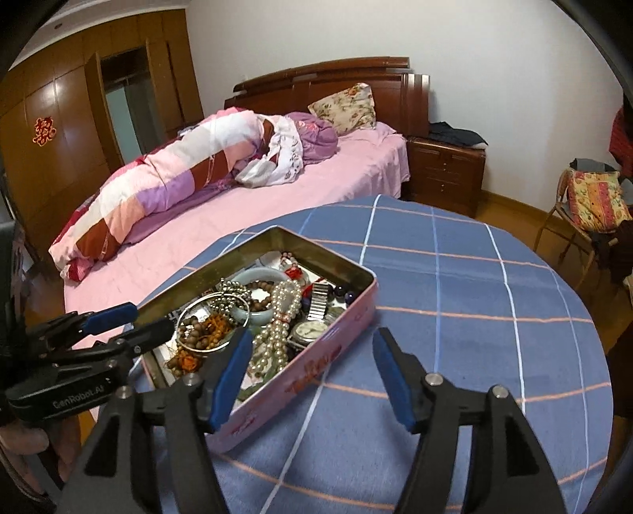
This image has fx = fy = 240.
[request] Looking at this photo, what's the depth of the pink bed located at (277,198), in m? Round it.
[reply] 0.79 meters
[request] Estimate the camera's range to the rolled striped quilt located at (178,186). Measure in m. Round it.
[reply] 0.76 meters
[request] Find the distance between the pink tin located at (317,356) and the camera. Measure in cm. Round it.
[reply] 17 centimeters
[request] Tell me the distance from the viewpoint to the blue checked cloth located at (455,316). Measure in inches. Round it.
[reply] 8 inches
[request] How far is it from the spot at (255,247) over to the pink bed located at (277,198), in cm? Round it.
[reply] 56 centimeters
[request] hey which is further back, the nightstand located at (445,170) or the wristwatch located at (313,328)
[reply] the nightstand
